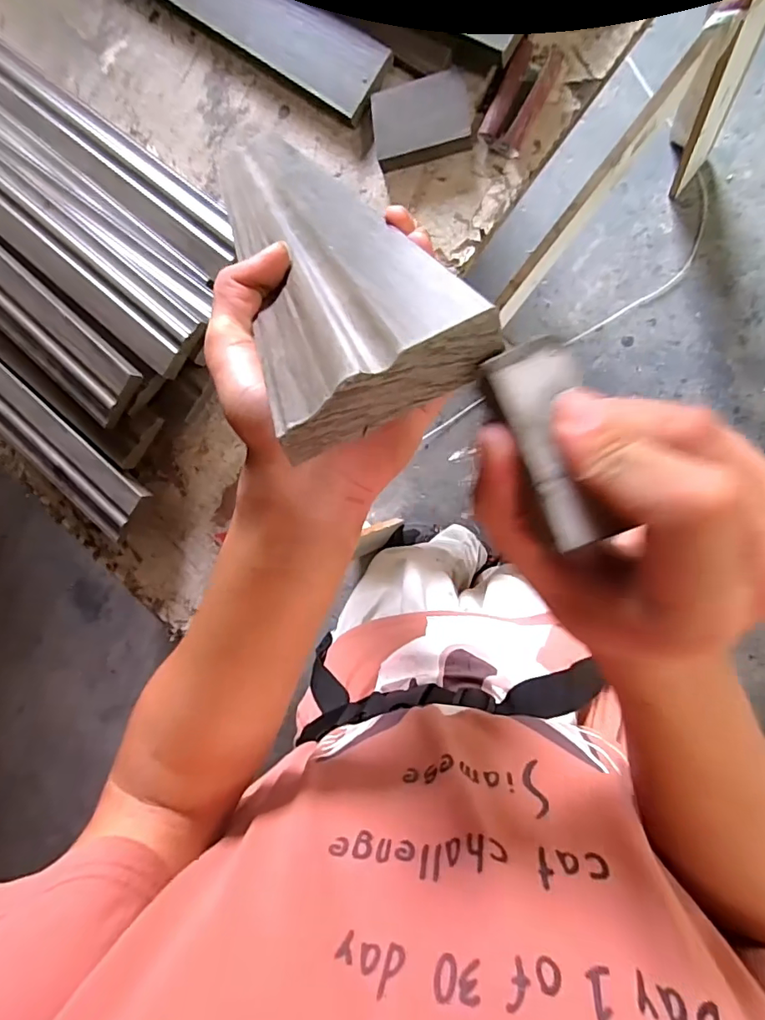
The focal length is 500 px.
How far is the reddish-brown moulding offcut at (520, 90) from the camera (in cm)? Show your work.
Opposite edges: (553, 48), (500, 155)
Actual size ~ 11.9 cm
Size in the image = sqrt((553 - 500)**2 + (155 - 48)**2) = 119 px
Distance = focal length * actual size / size in the image = 500 * 11.9 / 119 = 50.0 cm
